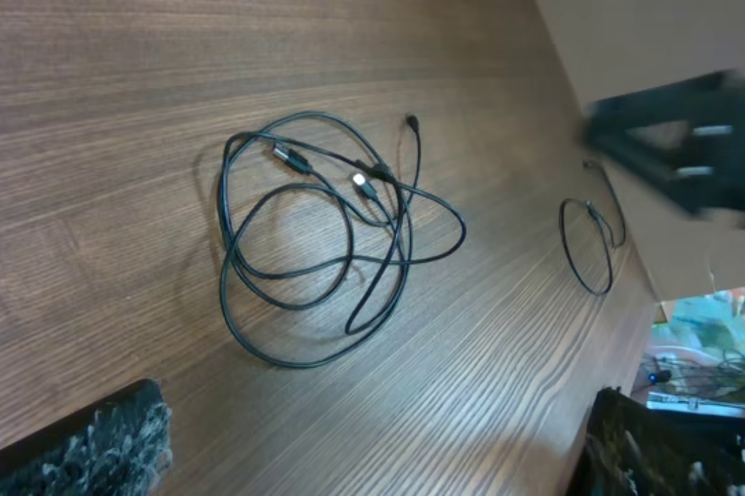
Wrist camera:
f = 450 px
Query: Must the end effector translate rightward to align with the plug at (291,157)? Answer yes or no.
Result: no
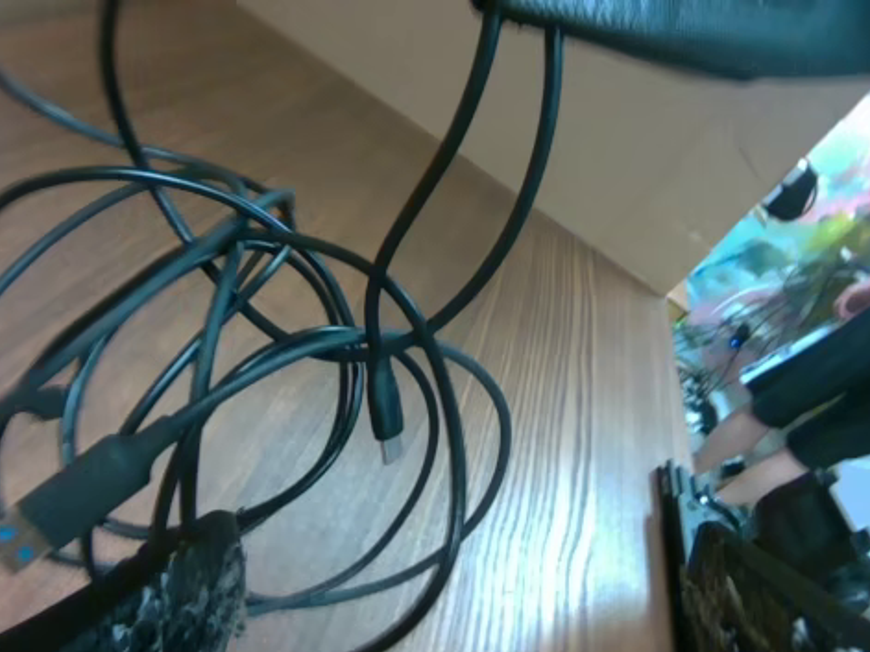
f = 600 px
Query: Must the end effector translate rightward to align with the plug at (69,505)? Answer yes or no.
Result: no
